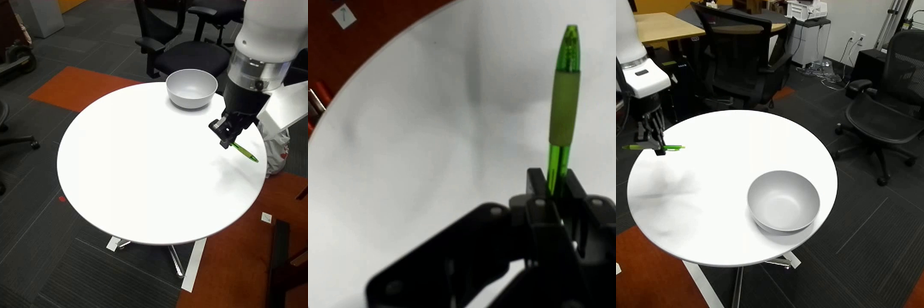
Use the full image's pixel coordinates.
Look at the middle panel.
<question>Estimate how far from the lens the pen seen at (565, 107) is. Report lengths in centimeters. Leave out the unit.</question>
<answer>12.2</answer>
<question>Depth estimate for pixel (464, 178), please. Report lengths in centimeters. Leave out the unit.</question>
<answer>29.1</answer>
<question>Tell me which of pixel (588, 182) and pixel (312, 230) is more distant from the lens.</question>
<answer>pixel (312, 230)</answer>
